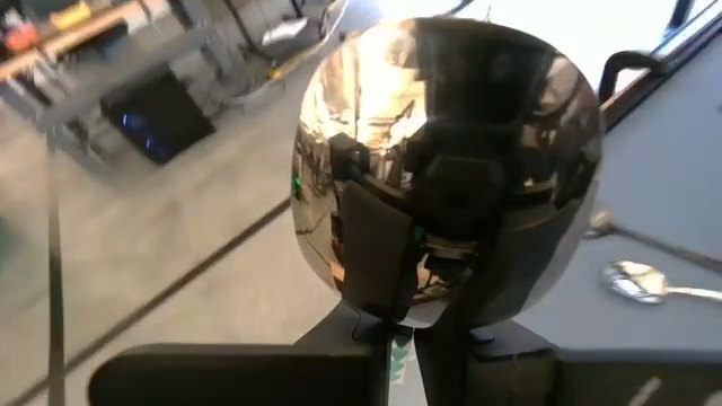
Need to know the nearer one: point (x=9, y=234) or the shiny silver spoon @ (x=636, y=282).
The shiny silver spoon @ (x=636, y=282)

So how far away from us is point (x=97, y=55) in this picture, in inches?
Approx. 92.6 inches

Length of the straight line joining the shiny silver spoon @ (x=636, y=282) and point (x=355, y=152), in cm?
Approx. 37.2 centimetres

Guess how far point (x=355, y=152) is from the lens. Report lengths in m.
Approx. 0.071 metres

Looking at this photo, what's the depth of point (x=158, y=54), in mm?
Approx. 2353 millimetres

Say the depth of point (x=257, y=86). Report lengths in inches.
Approx. 109.5 inches

